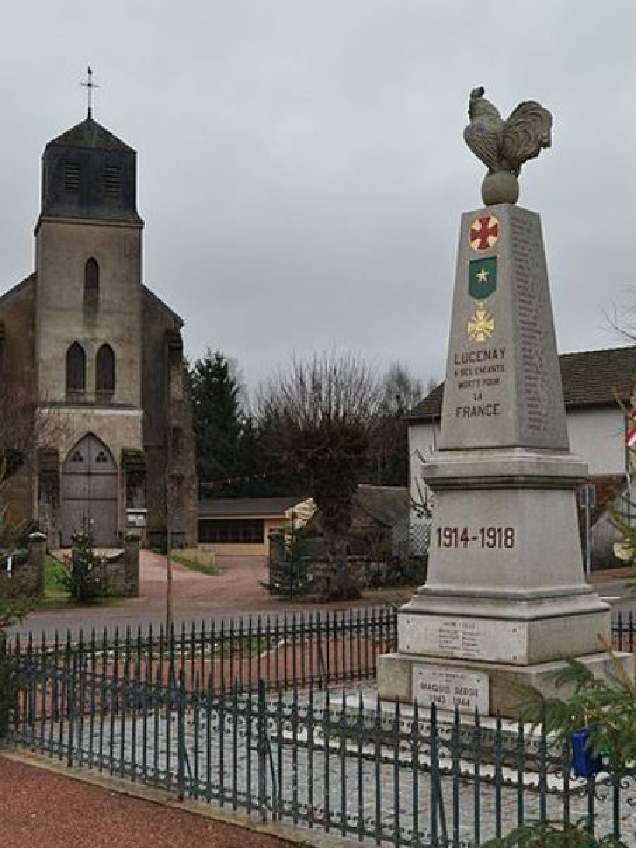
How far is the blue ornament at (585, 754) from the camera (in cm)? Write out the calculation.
Edges: (584, 728), (589, 779)
Real span ≈ 23.5 cm
Span in the image = sqrt((589 - 584)^2 + (779 - 728)^2) = 51 px
Focal length ≈ 1060 px
Distance from the camera = focal length * real span / span in the image = 1060 * 23.5 / 51 = 488.4 cm
